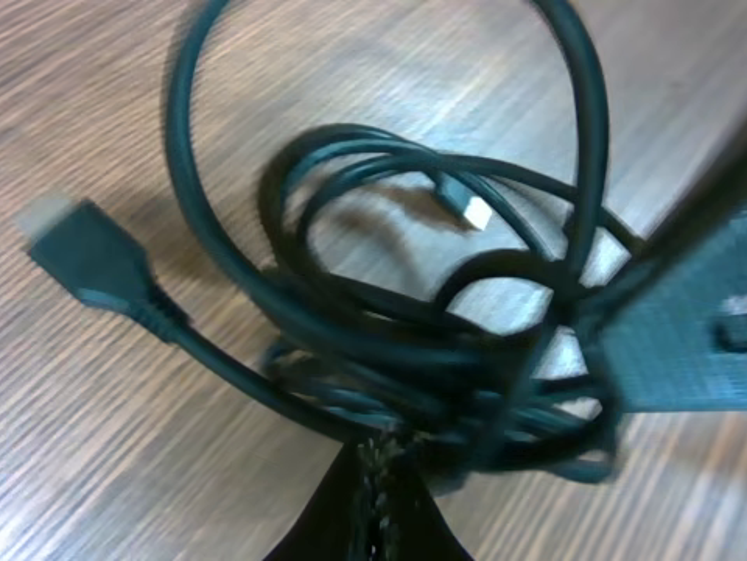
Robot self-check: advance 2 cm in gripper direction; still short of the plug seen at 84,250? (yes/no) yes
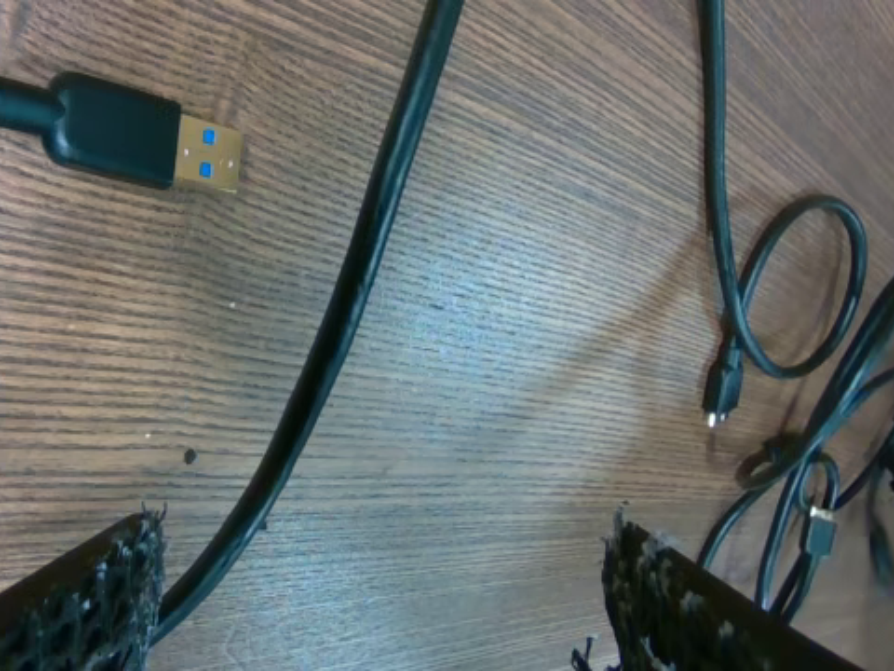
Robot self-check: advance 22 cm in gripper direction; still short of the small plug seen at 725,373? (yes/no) no
